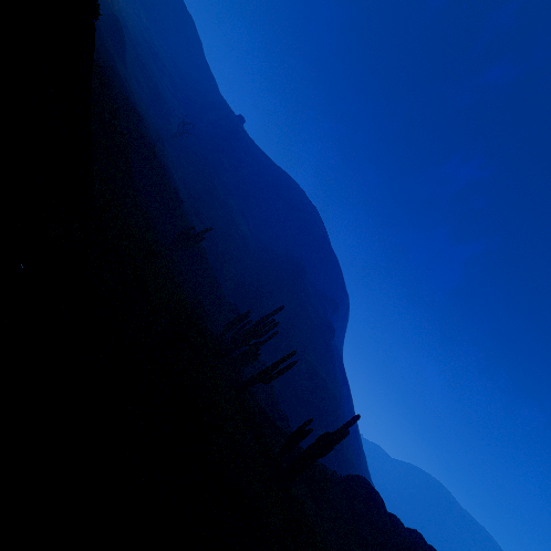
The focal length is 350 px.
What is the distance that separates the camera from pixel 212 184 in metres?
69.2

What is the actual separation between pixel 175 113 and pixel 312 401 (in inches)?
2595

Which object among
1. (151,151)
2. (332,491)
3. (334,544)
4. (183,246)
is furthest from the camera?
(151,151)

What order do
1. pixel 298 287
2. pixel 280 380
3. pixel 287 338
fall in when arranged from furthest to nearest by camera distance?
pixel 298 287 > pixel 287 338 > pixel 280 380

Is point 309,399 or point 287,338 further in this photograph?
point 287,338

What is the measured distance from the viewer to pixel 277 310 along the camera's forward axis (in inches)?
1103

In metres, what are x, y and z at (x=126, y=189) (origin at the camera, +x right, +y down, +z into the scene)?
(-8.48, -4.90, 20.42)

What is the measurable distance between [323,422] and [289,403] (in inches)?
376

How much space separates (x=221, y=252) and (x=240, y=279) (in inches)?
219

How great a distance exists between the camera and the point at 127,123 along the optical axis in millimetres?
28594

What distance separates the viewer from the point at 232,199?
77.6 m

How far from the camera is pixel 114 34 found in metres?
51.6

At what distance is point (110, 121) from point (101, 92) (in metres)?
1.35

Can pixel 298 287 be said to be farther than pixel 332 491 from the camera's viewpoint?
Yes

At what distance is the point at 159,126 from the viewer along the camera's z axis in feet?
219

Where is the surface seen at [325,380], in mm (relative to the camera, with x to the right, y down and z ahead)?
(8779, 18186, 61679)

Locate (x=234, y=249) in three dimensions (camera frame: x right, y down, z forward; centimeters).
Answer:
(-752, -473, 6460)

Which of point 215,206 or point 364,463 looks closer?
point 215,206

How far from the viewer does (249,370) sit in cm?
3747

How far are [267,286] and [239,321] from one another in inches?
1496

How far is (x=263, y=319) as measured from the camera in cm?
2779

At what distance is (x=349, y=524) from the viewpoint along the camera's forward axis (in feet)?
69.0

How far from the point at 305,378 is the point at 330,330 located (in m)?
21.2
